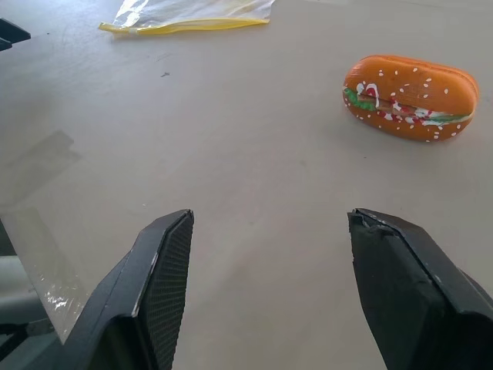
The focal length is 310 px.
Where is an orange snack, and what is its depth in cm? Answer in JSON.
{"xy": [414, 99], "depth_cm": 17.5}
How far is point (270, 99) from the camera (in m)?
0.25
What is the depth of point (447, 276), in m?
0.06
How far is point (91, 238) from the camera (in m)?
0.19
